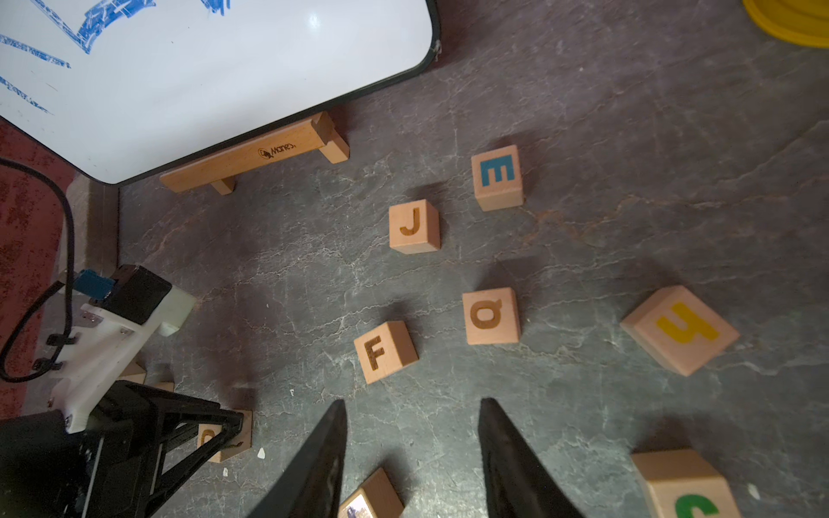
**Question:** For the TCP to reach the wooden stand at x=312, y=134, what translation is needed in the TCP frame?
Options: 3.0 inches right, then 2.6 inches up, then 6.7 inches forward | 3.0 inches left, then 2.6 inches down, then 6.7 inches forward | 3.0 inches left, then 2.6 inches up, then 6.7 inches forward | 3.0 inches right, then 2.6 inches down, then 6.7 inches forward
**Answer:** 3.0 inches left, then 2.6 inches up, then 6.7 inches forward

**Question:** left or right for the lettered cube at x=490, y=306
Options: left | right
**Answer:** right

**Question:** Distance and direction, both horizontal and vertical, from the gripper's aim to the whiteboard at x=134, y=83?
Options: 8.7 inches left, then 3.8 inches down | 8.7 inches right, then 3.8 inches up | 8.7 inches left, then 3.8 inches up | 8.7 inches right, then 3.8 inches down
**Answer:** 8.7 inches left, then 3.8 inches up

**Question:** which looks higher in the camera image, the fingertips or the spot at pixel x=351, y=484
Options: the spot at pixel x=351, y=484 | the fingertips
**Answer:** the fingertips

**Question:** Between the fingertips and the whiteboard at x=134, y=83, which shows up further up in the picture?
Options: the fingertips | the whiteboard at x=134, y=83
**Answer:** the whiteboard at x=134, y=83

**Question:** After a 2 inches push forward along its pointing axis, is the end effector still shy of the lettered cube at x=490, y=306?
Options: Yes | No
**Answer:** Yes

